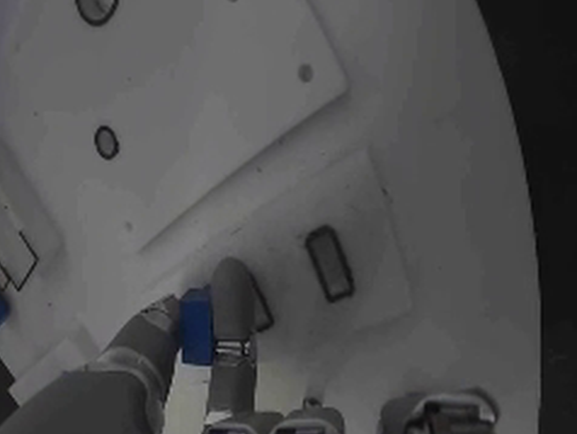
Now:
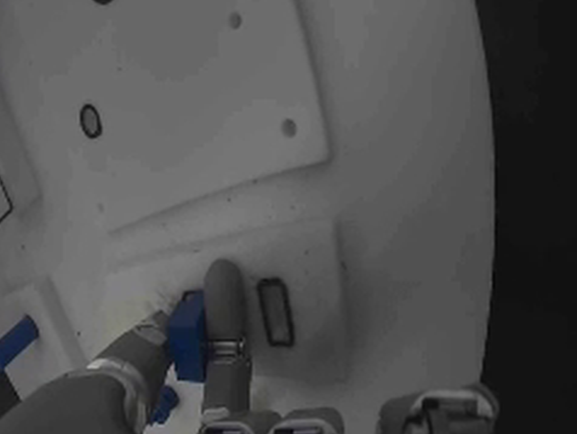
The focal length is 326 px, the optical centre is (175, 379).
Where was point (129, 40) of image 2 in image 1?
[132, 48]
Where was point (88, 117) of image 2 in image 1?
[103, 139]
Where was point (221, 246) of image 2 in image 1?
[261, 217]
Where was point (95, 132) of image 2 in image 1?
[112, 151]
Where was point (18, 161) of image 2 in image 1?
[35, 213]
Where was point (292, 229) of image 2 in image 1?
[328, 171]
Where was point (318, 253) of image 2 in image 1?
[360, 185]
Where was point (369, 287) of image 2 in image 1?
[413, 205]
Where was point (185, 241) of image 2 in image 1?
[221, 230]
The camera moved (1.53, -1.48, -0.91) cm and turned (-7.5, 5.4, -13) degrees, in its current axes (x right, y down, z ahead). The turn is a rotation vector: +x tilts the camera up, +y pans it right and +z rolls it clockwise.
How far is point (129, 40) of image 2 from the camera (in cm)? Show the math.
Same point in image 1: (132, 48)
Lens distortion: too large to triangulate
Depth ≈ 8.9 cm
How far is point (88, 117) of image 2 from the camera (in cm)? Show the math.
Same point in image 1: (103, 139)
Lens distortion: too large to triangulate
Depth ≈ 11.6 cm
